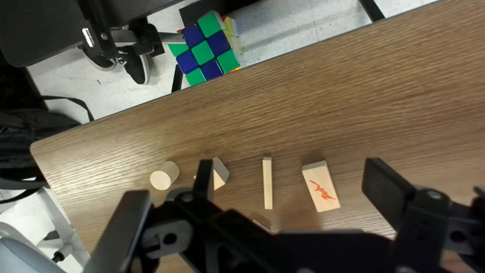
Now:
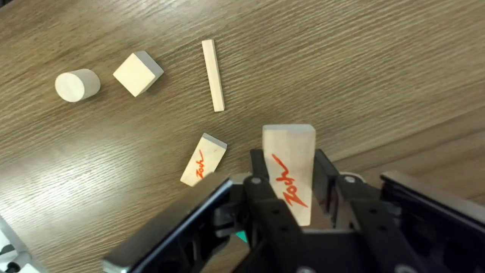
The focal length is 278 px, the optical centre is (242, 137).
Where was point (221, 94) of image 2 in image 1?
[272, 197]
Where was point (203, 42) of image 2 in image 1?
[263, 160]
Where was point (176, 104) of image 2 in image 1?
[235, 195]
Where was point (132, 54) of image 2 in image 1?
hidden
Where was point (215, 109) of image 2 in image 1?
[265, 207]
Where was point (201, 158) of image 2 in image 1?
hidden
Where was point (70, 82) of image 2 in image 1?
[162, 177]
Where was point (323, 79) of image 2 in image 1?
[354, 197]
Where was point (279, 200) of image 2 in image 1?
on the gripper
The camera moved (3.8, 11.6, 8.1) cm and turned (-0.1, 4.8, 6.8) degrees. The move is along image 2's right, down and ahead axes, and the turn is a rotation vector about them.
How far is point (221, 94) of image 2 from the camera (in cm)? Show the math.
Match in image 1: (272, 197)
Lens distortion: small
Corrected for the turn = (272, 197) rotated by (0.1, -4.8, -6.8) degrees = (255, 194)
Parallax in y = 194 - 94 = 100 px
Pixels from centre = 194 - 137 = 57 px
Depth = (focal length · move down - pixels from centre · move ahead) / parallax = (278 · 11.6 - 57 · 8.1) / 100 = (3224.8 - 461.7) / 100 = 2763.1 / 100 = 27.6 cm
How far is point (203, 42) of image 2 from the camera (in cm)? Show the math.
Match in image 1: (263, 160)
Lens distortion: small
Corrected for the turn = (263, 160) rotated by (0.1, -4.8, -6.8) degrees = (242, 158)
Parallax in y = 158 - 42 = 116 px
Pixels from centre = 158 - 137 = 21 px
Depth = (focal length · move down - pixels from centre · move ahead) / parallax = (278 · 11.6 - 21 · 8.1) / 116 = (3224.8 - 170.1) / 116 = 3054.7 / 116 = 26.3 cm
